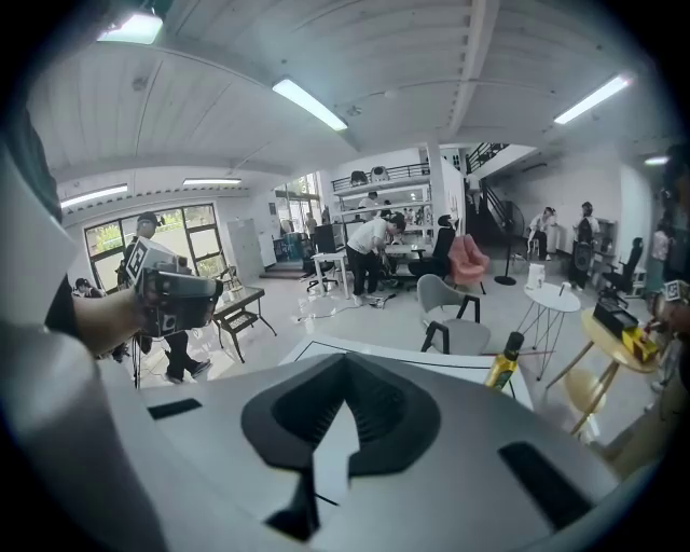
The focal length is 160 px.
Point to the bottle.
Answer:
(502, 362)

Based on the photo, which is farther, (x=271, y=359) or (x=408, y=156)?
(x=408, y=156)

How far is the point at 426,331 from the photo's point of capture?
0.904m

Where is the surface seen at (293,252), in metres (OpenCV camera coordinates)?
(-1.703, -0.635, 5.429)

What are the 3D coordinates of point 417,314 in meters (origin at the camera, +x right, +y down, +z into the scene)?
(0.958, 0.554, 1.940)

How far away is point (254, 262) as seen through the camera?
4.613 metres

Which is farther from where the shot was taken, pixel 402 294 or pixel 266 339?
pixel 402 294

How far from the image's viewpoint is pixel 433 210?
260.6cm

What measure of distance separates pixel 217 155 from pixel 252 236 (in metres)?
2.674

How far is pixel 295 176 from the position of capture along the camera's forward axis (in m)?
3.697

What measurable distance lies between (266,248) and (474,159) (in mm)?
8920

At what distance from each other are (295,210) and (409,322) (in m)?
5.897

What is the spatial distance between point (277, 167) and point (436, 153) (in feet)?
11.079

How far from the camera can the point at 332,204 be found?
3.432 metres

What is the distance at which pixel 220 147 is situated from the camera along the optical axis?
1847 millimetres

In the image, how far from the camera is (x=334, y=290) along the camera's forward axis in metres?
3.052

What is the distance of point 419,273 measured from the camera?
220.6 centimetres

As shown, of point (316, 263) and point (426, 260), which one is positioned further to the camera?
point (316, 263)
